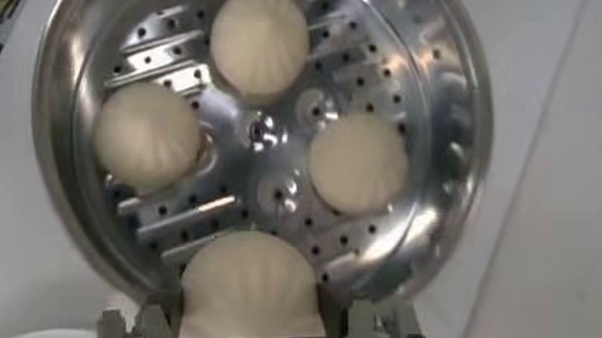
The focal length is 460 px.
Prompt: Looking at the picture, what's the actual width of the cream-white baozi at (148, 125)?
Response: 7.5 cm

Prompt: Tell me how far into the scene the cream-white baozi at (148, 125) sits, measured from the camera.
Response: 31.8 cm

